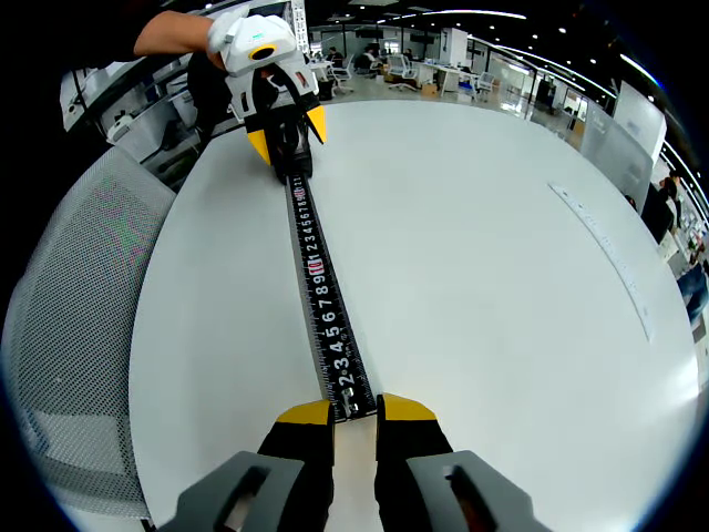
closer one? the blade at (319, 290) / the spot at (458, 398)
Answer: the spot at (458, 398)
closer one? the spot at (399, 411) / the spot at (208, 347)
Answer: the spot at (399, 411)
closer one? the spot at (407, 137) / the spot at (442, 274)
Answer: the spot at (442, 274)
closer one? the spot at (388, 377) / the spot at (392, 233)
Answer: the spot at (388, 377)
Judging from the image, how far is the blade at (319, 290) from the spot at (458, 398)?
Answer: 4.5 inches
